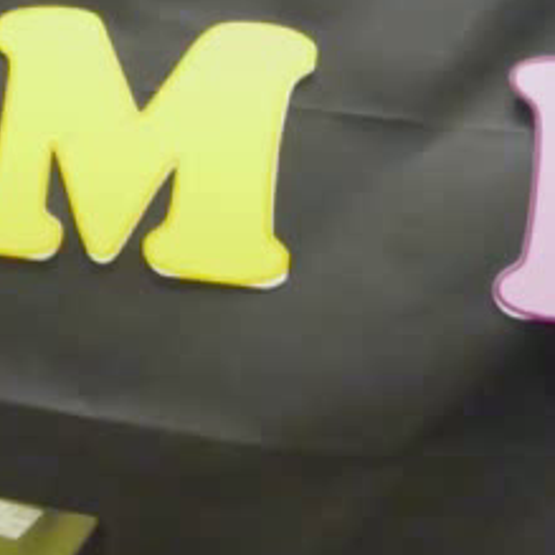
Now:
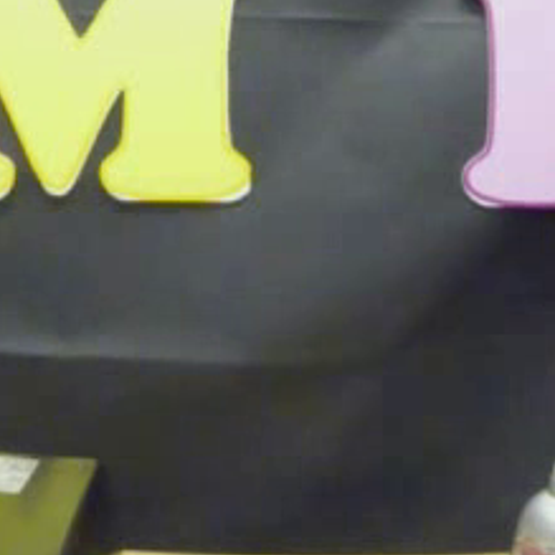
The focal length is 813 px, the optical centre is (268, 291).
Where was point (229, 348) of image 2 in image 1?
[246, 427]
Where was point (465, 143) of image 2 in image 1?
[501, 253]
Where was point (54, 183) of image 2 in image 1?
[99, 250]
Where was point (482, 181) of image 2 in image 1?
[513, 292]
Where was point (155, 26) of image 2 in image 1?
[213, 109]
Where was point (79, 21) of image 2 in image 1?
[141, 95]
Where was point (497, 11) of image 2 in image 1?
[547, 124]
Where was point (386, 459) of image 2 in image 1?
[385, 550]
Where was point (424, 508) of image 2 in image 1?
out of view
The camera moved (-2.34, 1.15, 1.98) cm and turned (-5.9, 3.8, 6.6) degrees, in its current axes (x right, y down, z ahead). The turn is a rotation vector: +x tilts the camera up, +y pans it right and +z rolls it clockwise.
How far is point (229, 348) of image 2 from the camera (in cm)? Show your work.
Match in image 1: (246, 427)
Lens distortion: too large to triangulate
Depth ≈ 76.0 cm
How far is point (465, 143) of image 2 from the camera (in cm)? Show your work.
Match in image 1: (501, 253)
Lens distortion: too large to triangulate
Depth ≈ 72.7 cm
